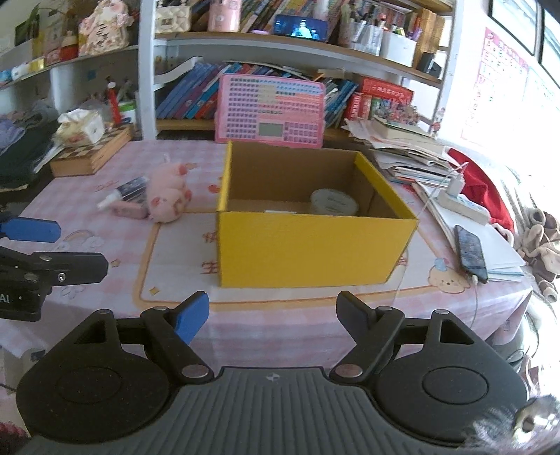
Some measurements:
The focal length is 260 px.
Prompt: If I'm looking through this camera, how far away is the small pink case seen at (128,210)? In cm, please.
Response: About 40 centimetres from the camera.

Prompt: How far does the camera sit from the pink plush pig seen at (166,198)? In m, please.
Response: It's 0.38 metres away.

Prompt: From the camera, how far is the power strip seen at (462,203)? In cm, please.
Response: 53 centimetres, roughly.

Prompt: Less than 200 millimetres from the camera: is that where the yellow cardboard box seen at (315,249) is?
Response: no

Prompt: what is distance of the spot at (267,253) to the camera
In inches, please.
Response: I'd estimate 11 inches.

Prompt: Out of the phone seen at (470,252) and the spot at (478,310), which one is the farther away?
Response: The phone seen at (470,252) is farther.

